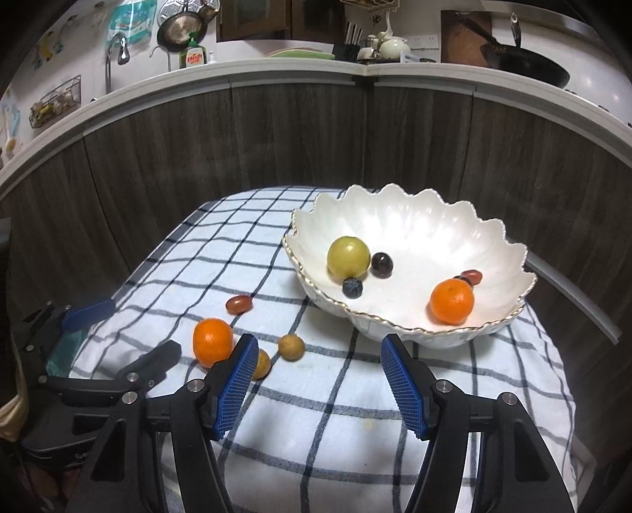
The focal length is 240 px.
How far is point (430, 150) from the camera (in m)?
0.55
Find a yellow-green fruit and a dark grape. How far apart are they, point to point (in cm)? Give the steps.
Yellow-green fruit: at (348, 255), depth ≈ 25.2 cm
Dark grape: at (381, 265), depth ≈ 26.9 cm
Difference across the image ≈ 4.1 cm
Depth difference = 26.9 − 25.2 = 1.7 cm
Distance = √(difference across the image² + depth difference²) = √(4.1² + 1.7²) = 4.4 cm
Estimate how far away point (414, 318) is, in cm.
22.6
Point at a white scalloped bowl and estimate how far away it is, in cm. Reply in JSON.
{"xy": [415, 221], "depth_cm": 34.6}
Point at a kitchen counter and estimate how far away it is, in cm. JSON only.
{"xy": [276, 67], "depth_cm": 45.2}
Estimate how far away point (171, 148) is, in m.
0.46
